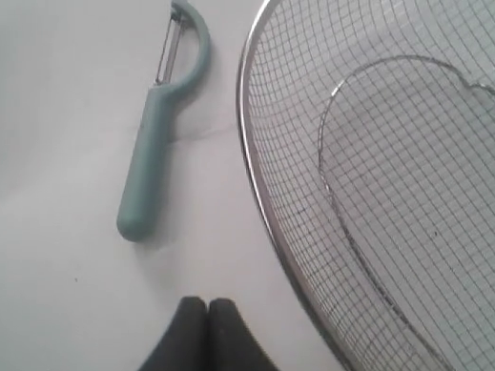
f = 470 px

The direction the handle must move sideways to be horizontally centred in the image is right.
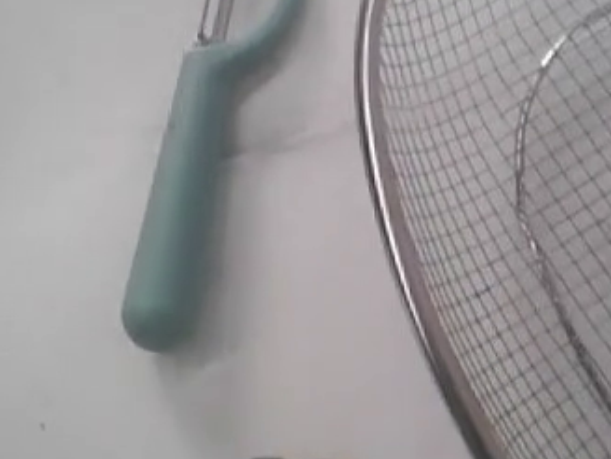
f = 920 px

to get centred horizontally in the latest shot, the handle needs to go right.
